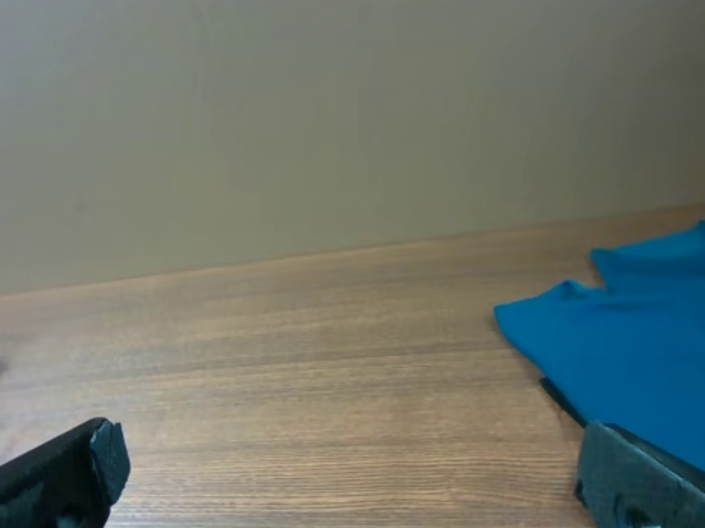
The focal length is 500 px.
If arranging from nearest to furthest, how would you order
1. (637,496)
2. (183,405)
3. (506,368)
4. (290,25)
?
(637,496)
(506,368)
(183,405)
(290,25)

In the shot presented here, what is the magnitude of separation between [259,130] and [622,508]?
0.560 metres

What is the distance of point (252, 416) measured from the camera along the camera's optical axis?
391 mm

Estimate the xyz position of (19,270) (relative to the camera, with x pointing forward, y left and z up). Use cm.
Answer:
(71.6, 48.6, -0.9)

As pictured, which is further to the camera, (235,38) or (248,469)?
(235,38)

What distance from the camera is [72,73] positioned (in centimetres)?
57.4

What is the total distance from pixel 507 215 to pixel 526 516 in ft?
1.294

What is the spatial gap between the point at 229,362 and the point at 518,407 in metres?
0.260

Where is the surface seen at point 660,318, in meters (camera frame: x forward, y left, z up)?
(0.393, -0.247, -0.044)

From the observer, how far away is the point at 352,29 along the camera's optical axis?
521 mm

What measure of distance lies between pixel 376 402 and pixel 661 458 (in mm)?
315

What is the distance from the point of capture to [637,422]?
0.311 metres

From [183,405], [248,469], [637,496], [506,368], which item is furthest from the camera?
[183,405]

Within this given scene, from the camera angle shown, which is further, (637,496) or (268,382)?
(268,382)

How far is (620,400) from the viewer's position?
0.328m

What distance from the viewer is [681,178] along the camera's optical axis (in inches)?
22.03

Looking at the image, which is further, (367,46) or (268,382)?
(367,46)

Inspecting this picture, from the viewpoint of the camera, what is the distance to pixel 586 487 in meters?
0.094

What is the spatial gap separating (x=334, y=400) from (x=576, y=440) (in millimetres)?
174

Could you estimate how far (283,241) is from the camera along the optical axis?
64.8 centimetres

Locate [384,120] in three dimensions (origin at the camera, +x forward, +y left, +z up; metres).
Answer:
(0.563, -0.037, 0.163)

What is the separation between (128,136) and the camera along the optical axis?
603 mm

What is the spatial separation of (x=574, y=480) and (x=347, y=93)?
435 millimetres
